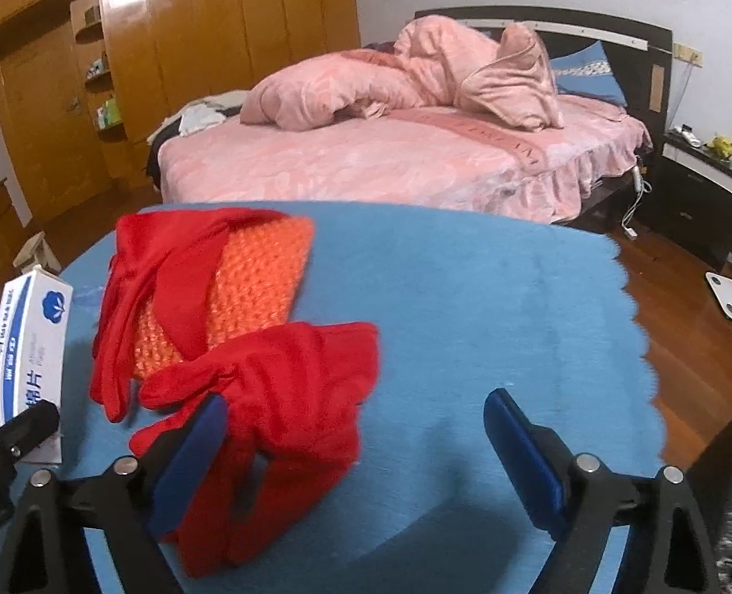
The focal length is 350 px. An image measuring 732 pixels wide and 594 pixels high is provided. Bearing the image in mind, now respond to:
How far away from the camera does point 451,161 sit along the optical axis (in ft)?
1.942

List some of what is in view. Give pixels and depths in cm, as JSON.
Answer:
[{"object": "pink bed", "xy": [384, 151], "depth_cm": 63.1}]

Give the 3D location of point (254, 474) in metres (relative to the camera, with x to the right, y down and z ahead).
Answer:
(-0.049, 0.079, 0.133)

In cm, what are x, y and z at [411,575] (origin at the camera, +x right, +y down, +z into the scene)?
(1.9, 10.8, 10.0)

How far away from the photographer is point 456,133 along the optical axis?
2.399ft

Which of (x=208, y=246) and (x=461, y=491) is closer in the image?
(x=461, y=491)

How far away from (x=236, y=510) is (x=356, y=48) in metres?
3.750

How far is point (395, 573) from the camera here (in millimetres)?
102

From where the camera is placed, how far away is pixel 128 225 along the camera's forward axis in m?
0.190

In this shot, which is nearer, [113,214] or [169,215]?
[169,215]

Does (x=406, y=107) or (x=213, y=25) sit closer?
(x=406, y=107)

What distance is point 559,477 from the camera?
0.063 meters

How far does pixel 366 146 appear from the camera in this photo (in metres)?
0.667

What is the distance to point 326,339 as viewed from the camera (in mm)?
179

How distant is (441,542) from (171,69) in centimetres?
312.4

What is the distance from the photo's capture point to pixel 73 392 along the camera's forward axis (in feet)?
0.568

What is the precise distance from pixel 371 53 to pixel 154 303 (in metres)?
1.266

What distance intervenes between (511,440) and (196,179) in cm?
72.4
